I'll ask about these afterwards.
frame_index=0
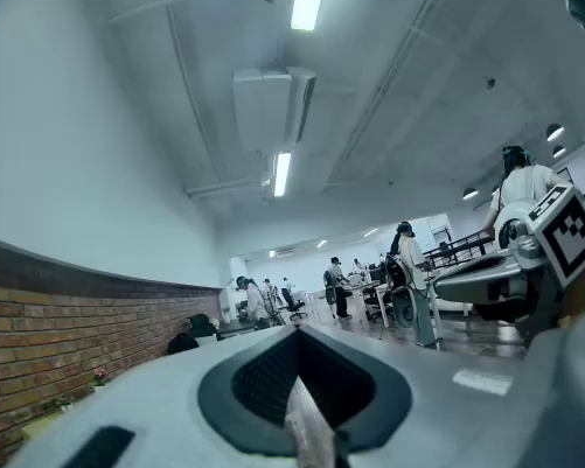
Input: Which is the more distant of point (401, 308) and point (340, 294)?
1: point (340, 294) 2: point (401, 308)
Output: 1
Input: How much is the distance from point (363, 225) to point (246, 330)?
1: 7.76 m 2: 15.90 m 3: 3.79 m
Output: 3
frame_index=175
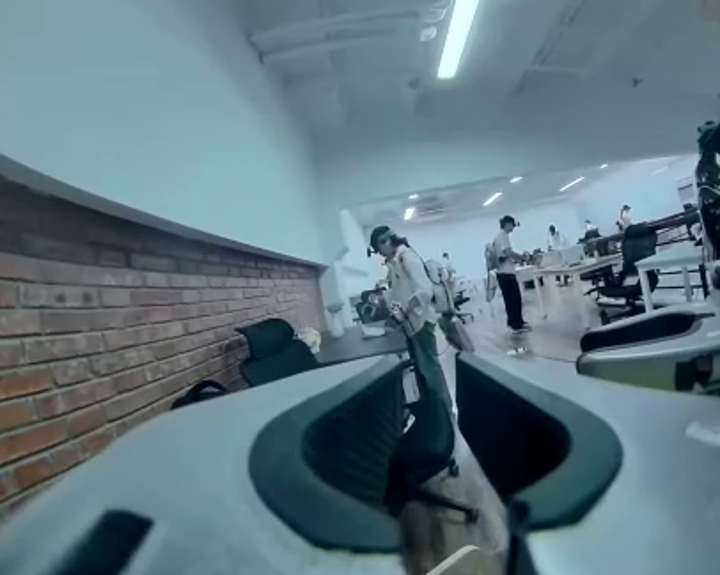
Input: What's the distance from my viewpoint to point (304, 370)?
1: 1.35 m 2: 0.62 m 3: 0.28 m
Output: 1
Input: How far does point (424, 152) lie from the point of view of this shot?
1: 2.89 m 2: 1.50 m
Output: 1
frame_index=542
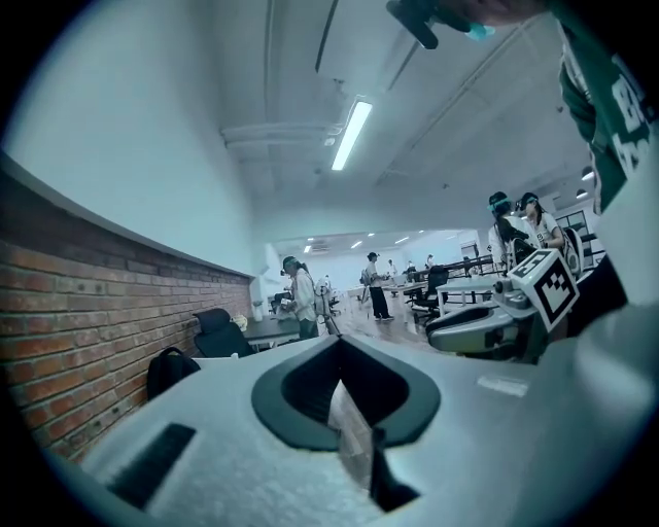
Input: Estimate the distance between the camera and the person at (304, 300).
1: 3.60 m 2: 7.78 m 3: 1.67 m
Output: 3
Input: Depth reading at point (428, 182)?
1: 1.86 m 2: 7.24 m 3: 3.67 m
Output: 3
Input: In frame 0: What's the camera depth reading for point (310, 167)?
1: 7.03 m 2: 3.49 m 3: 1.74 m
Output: 2
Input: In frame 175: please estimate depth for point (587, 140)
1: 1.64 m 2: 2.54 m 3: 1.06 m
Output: 2
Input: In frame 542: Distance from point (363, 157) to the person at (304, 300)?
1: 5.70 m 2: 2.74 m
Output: 2
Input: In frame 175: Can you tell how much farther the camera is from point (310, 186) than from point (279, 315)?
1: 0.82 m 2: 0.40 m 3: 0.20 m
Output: 1
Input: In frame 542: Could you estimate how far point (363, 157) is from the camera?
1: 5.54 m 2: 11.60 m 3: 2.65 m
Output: 3
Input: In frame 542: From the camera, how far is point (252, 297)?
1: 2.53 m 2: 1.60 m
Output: 1
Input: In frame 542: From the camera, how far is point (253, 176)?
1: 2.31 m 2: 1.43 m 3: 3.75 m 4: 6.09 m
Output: 1
